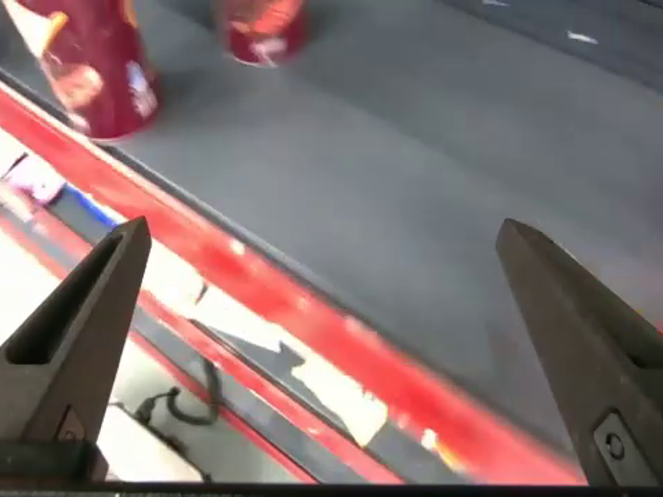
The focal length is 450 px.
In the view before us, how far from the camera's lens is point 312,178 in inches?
11.93

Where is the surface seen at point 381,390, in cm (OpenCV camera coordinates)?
(2.8, 8.3, 26.8)

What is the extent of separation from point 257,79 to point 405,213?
0.519 ft

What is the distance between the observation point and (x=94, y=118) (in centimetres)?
27.6

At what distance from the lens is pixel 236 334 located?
26.16 inches

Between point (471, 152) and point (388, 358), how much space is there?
162 millimetres

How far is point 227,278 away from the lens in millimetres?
287

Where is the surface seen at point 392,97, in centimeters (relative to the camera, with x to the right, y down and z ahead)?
(4.5, -11.4, 35.0)

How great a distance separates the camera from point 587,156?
0.340 metres

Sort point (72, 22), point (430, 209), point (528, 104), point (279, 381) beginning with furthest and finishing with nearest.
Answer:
point (279, 381) > point (528, 104) > point (430, 209) > point (72, 22)

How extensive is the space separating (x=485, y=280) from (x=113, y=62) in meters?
0.252

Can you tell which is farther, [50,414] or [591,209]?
[591,209]

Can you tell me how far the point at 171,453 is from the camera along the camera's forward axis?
2.896ft

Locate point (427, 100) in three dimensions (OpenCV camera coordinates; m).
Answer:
(0.071, -0.112, 0.352)

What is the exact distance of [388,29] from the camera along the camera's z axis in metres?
0.391

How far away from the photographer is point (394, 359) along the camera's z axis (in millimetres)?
255

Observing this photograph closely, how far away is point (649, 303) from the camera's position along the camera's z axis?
0.284 m

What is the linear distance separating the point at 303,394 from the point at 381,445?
4.91 inches

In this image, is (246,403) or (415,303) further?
(246,403)

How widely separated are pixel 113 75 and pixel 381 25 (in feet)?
0.772

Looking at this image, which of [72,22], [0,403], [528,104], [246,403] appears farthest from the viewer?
[246,403]

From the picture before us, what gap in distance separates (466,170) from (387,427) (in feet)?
1.418
